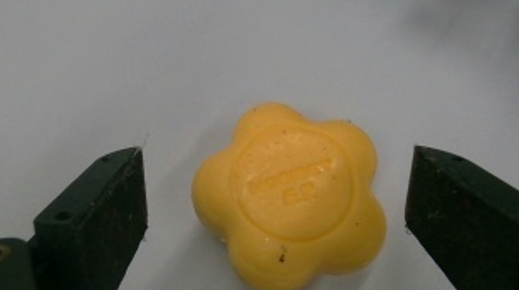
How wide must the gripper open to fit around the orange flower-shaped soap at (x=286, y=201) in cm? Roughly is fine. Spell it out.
Six centimetres.
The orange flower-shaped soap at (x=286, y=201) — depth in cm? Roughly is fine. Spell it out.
Eleven centimetres.
